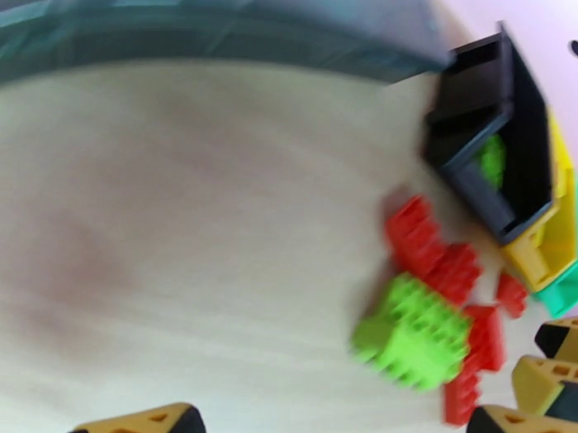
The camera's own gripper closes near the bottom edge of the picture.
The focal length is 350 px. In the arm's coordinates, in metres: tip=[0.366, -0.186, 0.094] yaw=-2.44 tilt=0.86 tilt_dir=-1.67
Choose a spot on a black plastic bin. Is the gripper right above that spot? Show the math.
Black plastic bin: pixel (490, 96)
Where the gripper would land: (222, 366)
Gap right in the image ~ 0.158 m
Gap up in the image ~ 0.176 m
Image right, in the arm's axes = (cos(yaw), sin(yaw)) = (cos(-2.44), sin(-2.44)) = (-0.764, -0.645)
Image up, in the arm's axes = (-sin(yaw), cos(yaw)) = (0.645, -0.764)
Move = gap right * image right + gap up * image up = 0.158 * (-0.764, -0.645) + 0.176 * (0.645, -0.764) = (-0.007, -0.236) m
Goal = tip + move = (0.366, -0.186) + (-0.007, -0.236) = (0.359, -0.422) m
Length of the move = sqrt((-0.007)**2 + (-0.236)**2) = 0.236 m
Lined up (within 0.02 m)? 0.236 >= 0.02, so no
